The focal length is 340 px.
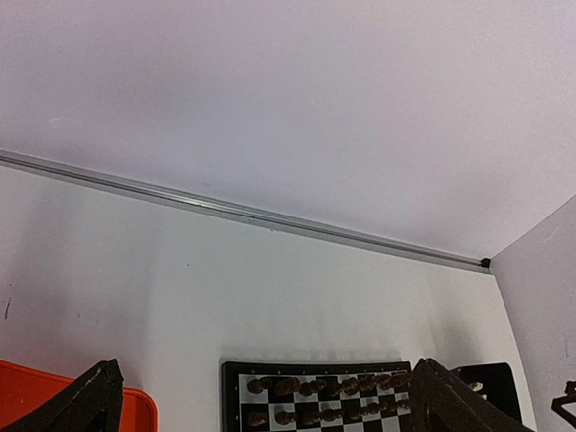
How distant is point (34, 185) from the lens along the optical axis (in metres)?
0.35

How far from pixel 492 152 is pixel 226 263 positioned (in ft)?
1.46

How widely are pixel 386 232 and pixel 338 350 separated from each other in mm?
277

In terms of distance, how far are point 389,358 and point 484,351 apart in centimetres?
28.1

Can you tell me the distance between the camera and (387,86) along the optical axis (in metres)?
0.37

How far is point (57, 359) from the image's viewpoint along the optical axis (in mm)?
260

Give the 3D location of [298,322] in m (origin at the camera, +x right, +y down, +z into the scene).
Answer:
(0.014, 0.138, 0.426)

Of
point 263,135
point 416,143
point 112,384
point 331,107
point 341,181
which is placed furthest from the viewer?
point 341,181

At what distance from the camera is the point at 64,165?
40.1cm

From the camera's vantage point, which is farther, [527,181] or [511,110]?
[527,181]

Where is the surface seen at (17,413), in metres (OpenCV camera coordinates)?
(-0.249, 0.189, 0.206)

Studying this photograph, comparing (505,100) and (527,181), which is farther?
(527,181)

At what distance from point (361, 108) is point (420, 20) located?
5.21 inches

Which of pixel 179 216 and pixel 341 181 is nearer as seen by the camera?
pixel 179 216

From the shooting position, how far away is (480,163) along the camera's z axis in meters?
0.49

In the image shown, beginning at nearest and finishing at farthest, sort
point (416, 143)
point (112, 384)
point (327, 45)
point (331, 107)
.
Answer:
point (112, 384), point (327, 45), point (331, 107), point (416, 143)

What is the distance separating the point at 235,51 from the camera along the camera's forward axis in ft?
1.05

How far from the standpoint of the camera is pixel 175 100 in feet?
1.17

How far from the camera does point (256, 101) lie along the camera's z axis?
374 millimetres

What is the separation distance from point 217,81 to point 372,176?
10.58 inches

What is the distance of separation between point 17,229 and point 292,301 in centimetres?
36.3

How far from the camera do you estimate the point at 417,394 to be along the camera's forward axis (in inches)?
3.57

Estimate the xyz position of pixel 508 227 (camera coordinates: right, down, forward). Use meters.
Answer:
(0.522, 0.030, 0.682)
